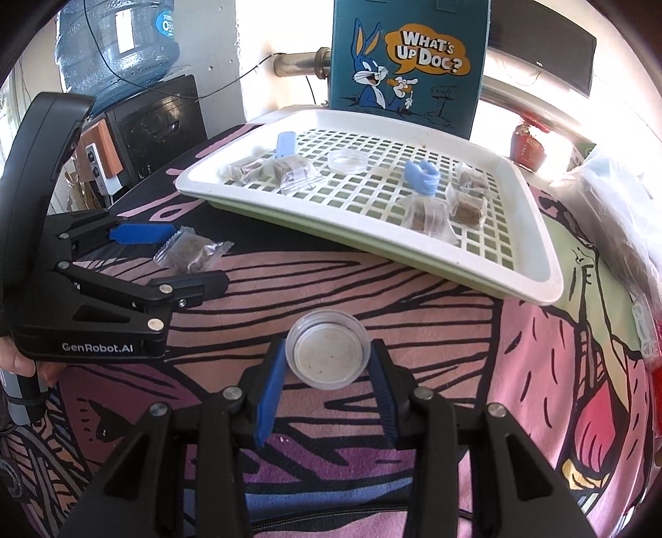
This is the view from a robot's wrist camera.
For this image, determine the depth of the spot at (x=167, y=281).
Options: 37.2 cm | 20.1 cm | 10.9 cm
10.9 cm
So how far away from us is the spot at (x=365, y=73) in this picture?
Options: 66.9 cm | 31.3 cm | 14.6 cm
31.3 cm
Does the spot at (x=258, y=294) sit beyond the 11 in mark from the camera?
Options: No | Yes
No
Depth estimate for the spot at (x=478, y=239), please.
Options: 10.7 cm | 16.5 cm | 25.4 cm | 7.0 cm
16.5 cm
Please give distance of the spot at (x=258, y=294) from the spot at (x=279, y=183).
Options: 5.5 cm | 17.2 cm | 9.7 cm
9.7 cm
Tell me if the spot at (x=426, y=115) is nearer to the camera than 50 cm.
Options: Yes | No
Yes
